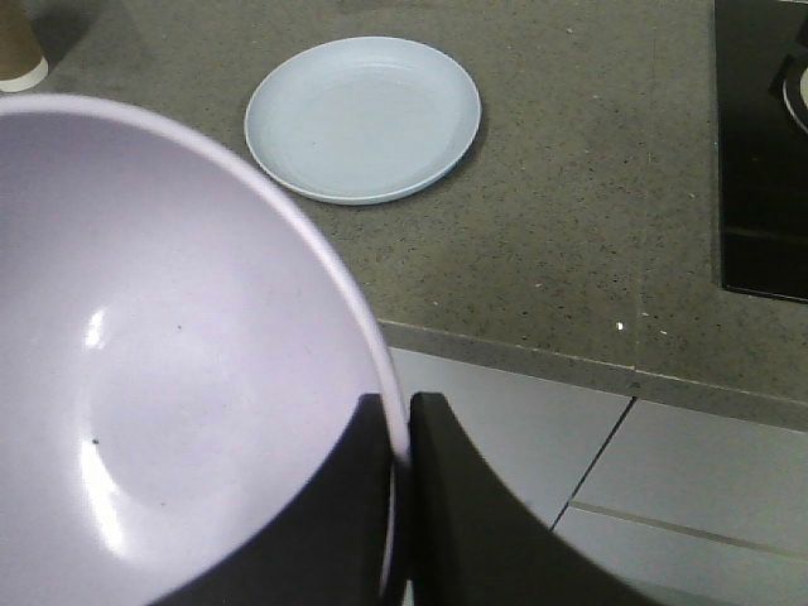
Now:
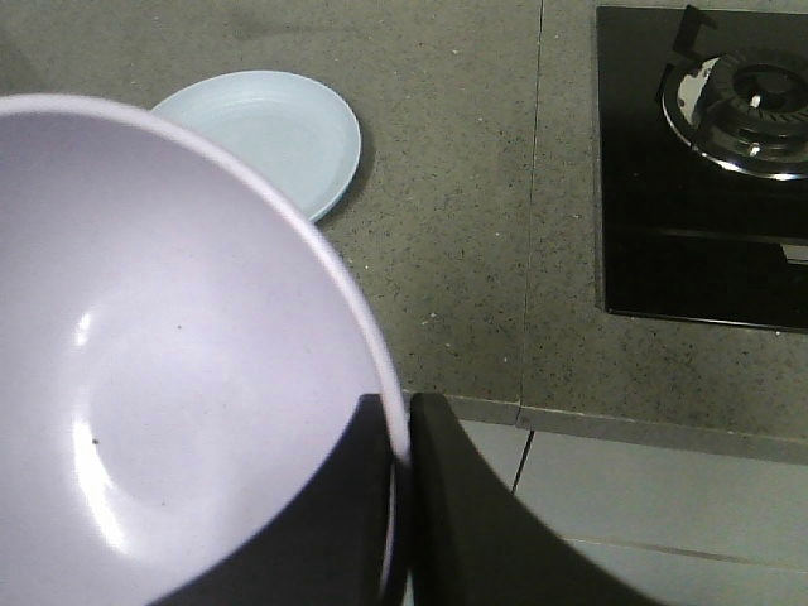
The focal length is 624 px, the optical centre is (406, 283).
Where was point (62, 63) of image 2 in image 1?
[188, 20]
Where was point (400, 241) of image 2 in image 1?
[514, 207]
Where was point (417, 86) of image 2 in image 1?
[531, 61]
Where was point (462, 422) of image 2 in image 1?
[568, 384]
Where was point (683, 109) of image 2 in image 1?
[804, 99]
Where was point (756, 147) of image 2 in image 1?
out of view
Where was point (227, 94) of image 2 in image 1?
[350, 56]
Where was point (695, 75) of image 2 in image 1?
out of view
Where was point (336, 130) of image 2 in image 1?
[453, 97]
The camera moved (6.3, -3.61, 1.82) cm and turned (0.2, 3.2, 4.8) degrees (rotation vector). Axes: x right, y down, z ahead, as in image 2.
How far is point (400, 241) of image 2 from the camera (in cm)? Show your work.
Same point in image 1: (514, 207)
Lens distortion: small
Corrected for the turn = (514, 207) rotated by (-0.2, -3.2, -4.8) degrees = (472, 203)
Shift in x = 472 − 400 = 72 px
Pixels from centre = 472 − 406 = 66 px
Depth = (focal length × move right − pixels from centre × move ahead) / shift = (624 × 6.3 − 66 × 1.82) / 72 = (3931.2 − 120.12) / 72 = 3811.08 / 72 = 52.9 cm
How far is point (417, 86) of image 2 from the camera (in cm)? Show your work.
Same point in image 1: (531, 61)
Lens distortion: small
Corrected for the turn = (531, 61) rotated by (-0.2, -3.2, -4.8) degrees = (476, 57)
Shift in x = 476 − 417 = 59 px
Pixels from centre = 476 − 406 = 70 px
Depth = (focal length × move right − pixels from centre × move ahead) / shift = (624 × 6.3 − 70 × 1.82) / 59 = (3931.2 − 127.4) / 59 = 3803.8 / 59 = 64.5 cm
